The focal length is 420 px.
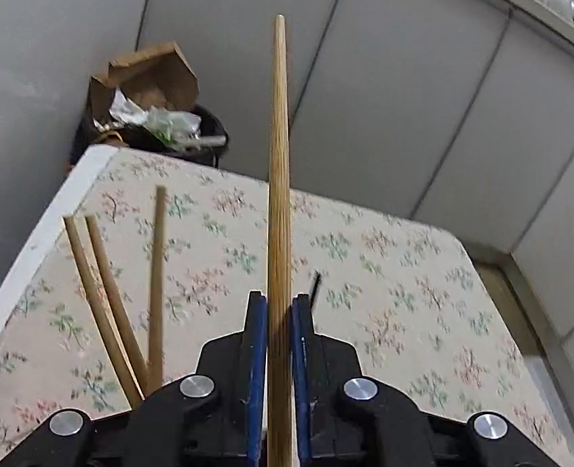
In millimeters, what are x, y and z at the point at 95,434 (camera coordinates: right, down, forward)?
(-38, 41, 72)

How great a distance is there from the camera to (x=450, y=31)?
2.690 feet

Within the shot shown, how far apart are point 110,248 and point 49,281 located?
0.246 feet

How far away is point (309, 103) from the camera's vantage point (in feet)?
3.045

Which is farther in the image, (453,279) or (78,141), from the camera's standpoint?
(78,141)

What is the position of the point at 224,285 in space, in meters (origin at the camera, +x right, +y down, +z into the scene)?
(-0.063, 0.053, 0.420)

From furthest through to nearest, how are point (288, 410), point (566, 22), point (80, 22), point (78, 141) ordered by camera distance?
point (566, 22), point (78, 141), point (80, 22), point (288, 410)

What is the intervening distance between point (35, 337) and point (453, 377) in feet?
1.355

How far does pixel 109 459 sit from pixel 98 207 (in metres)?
0.409

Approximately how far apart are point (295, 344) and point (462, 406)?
374mm

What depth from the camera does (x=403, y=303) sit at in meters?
0.489

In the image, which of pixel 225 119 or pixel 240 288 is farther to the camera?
pixel 225 119

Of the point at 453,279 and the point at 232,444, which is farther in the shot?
the point at 453,279

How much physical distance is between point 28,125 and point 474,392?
0.648m

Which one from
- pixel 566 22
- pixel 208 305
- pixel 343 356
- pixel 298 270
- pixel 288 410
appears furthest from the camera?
pixel 566 22

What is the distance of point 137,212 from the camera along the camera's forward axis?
44.7cm

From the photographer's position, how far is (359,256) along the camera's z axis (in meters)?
0.531

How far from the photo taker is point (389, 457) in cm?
6.4

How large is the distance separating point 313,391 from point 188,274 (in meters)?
0.344

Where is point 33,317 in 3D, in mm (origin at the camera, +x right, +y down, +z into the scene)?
(-211, 74, 301)

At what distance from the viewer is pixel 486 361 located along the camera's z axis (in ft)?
1.484

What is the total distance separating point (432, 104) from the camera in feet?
3.047

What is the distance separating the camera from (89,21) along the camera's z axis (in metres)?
0.547
